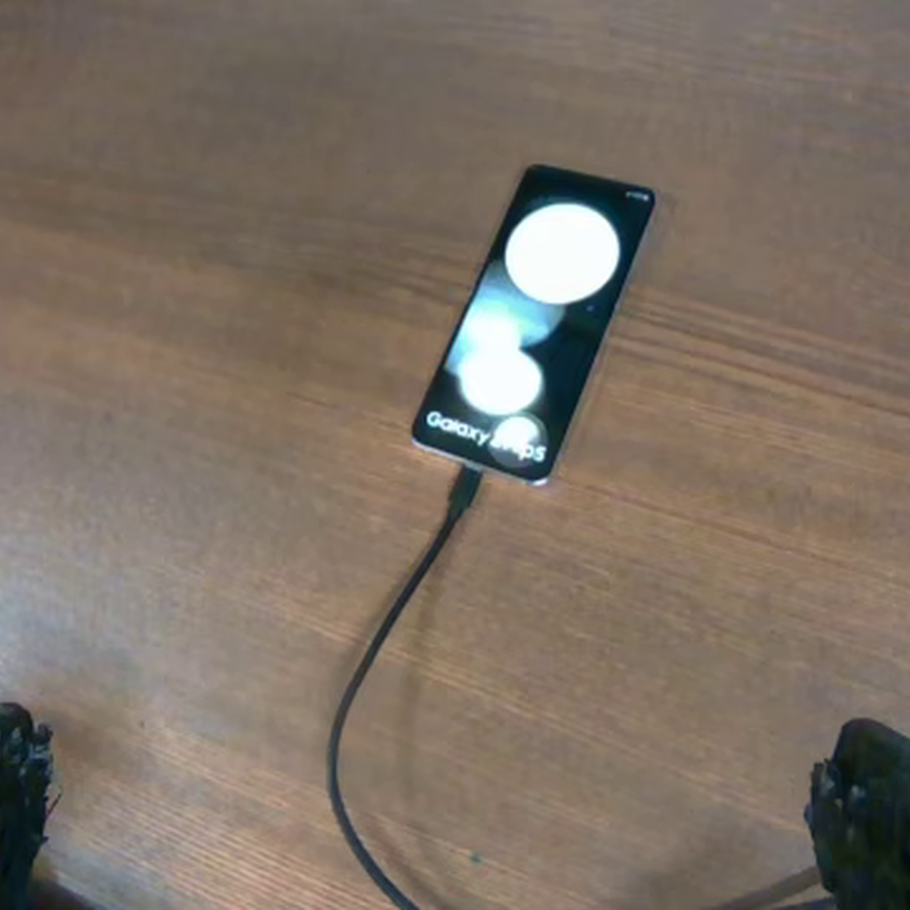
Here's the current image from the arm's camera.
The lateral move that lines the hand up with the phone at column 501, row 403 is 1.1 inches to the right.
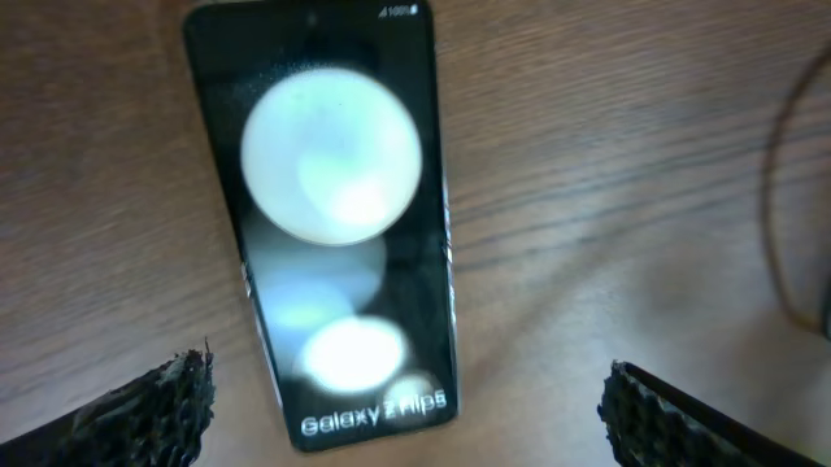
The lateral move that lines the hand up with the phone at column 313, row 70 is 1.2 inches to the left.
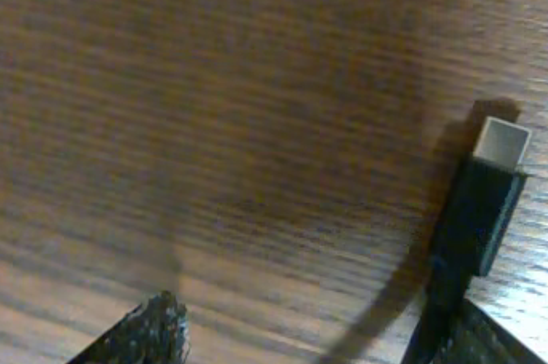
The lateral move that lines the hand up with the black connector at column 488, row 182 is 1.1 inches to the right.
